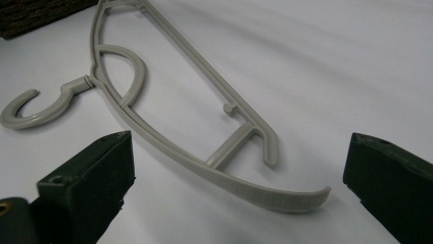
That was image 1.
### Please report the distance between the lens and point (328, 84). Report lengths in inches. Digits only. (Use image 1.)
7.9

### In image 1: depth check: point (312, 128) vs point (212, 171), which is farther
point (312, 128)

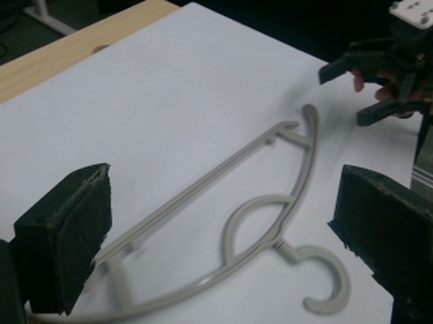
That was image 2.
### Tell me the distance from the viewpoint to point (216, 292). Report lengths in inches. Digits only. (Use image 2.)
10.9

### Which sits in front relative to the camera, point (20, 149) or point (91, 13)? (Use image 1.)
point (20, 149)

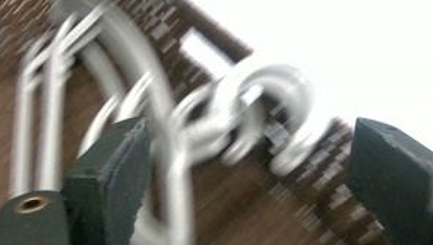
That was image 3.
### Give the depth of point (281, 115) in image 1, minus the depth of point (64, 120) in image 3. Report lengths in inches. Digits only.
-4.1

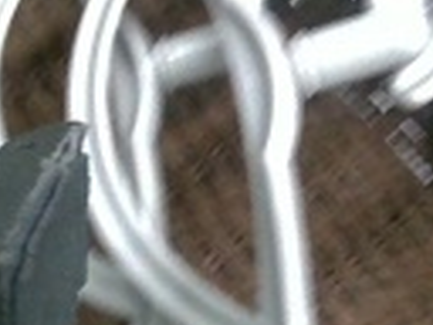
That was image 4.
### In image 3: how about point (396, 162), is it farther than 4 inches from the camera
no

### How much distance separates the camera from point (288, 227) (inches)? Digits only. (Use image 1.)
5.2

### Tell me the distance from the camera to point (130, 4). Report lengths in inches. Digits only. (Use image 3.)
11.0

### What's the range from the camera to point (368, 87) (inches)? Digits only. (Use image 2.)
21.8

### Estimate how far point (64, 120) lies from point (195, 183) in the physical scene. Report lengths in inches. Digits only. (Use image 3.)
5.2

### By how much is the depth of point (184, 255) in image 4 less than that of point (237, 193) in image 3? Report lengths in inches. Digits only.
1.9

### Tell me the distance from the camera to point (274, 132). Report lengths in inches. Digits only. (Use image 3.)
8.8

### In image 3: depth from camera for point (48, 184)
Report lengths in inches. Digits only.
9.9

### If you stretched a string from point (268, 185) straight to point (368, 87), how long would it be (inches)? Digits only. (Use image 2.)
12.9

